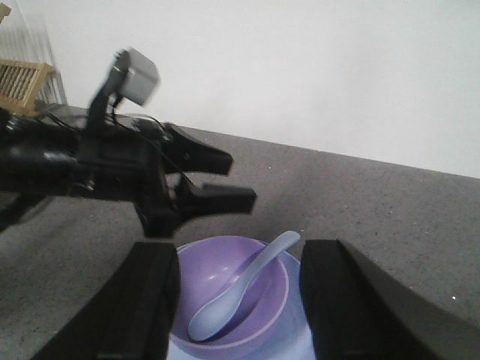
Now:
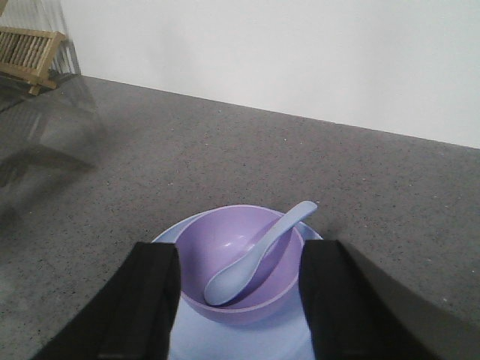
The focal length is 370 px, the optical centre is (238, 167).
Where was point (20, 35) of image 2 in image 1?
[7, 67]
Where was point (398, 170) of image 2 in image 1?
[379, 197]
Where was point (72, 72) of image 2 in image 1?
[58, 102]
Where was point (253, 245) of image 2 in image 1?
[237, 277]
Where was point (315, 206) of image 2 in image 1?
[298, 236]
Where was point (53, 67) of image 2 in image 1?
[40, 98]
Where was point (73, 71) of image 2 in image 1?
[60, 101]
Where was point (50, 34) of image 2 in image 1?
[37, 66]
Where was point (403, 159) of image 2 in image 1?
[383, 186]
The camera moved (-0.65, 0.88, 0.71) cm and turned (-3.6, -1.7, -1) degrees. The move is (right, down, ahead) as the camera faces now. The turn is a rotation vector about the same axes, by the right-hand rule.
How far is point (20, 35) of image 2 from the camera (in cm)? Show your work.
Same point in image 1: (7, 67)
Lens distortion: small
Without the rotation = (7, 67) rotated by (3.6, 1.7, 1) degrees = (20, 40)
Disparity in y = 40 − 35 = 5 px, too small to triangulate
Depth ≈ 102.5 cm
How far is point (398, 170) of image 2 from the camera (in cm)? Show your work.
Same point in image 1: (379, 197)
Lens distortion: small
Without the rotation = (379, 197) rotated by (3.6, 1.7, 1) degrees = (391, 176)
Disparity in x = 391 − 398 = -7 px, too small to triangulate
Depth ≈ 53.8 cm
